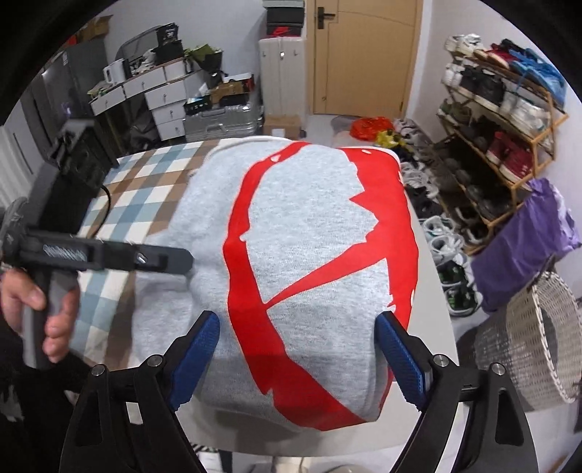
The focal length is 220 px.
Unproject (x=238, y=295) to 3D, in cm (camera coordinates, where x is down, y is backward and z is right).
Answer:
(2.2, -10.7, -3.1)

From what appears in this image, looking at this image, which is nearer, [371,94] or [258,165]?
[258,165]

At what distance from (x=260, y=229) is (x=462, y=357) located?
73.3 cm

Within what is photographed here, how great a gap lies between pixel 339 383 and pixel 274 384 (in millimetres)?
31

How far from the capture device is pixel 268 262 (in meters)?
0.112

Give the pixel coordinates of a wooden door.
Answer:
(363,54)

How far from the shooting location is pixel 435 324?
21.0cm

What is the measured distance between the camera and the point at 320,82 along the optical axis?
1.343 meters

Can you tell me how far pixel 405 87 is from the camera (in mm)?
1264

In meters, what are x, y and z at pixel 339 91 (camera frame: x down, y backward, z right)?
(-1.239, -1.397, 0.307)

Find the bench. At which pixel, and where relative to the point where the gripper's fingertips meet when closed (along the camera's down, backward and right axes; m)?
[120, 203], offset (-0.154, -0.284, -0.445)

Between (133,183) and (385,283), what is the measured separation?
0.634 meters

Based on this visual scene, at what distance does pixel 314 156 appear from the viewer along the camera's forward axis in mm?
169

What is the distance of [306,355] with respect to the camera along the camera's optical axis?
0.303 feet

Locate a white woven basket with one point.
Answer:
(531, 345)

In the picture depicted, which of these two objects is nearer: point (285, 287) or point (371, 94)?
point (285, 287)

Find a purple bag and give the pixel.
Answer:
[527,239]

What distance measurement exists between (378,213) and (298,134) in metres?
1.271

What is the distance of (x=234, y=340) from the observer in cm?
10.0

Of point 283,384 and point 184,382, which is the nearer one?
point 184,382

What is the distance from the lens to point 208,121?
3.449 ft

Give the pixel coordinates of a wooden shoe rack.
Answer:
(534, 149)
